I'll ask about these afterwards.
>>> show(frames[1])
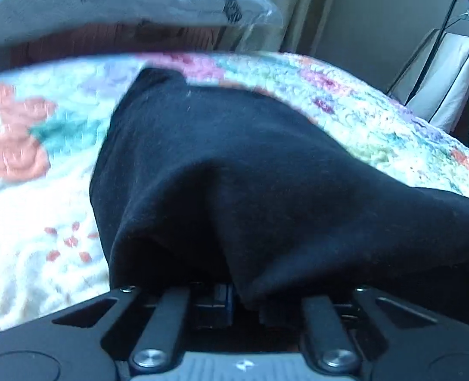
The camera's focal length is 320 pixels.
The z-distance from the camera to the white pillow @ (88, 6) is 36.0cm.
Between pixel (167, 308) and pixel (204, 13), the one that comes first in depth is pixel (167, 308).
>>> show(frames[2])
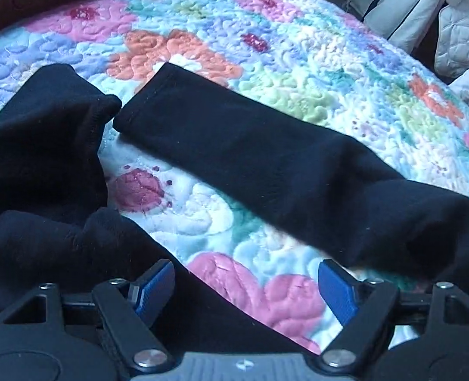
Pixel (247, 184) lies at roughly 27.3cm from the camera.
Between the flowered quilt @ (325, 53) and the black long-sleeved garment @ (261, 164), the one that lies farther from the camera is the flowered quilt.
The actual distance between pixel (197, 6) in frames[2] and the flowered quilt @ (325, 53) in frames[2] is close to 23.0cm.
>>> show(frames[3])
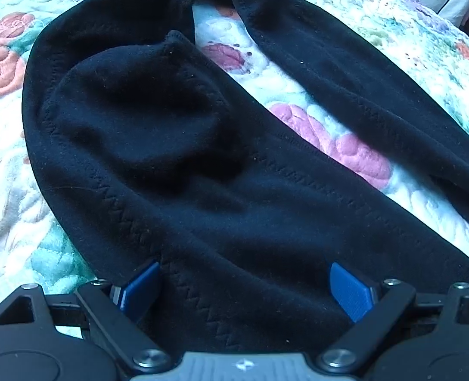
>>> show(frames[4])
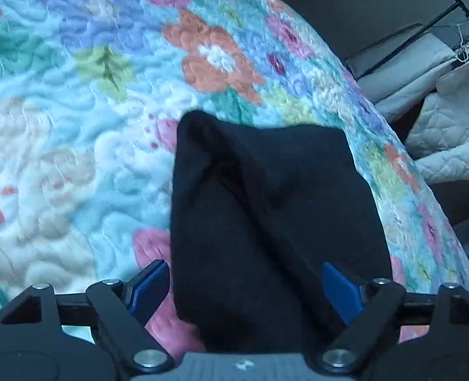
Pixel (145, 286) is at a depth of 10.9cm.
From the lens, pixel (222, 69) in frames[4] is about 38.0cm away.
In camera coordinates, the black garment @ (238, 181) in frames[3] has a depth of 19.8cm.
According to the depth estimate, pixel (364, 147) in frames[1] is 43.1cm from the camera.
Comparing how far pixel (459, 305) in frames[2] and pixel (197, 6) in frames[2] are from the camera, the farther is pixel (197, 6) in frames[2].
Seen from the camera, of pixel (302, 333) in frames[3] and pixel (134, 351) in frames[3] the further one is pixel (302, 333) in frames[3].
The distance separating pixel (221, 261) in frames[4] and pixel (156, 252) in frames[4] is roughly 4.4cm.
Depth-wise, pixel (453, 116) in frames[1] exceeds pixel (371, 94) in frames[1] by 15.7cm.
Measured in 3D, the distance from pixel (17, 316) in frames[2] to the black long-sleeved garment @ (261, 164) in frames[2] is 24.3cm.
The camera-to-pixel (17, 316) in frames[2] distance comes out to 7.2cm.
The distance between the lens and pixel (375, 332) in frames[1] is 6.9cm.
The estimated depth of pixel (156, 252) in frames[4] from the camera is 20.9cm.
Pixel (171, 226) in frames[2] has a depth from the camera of 23.9cm.
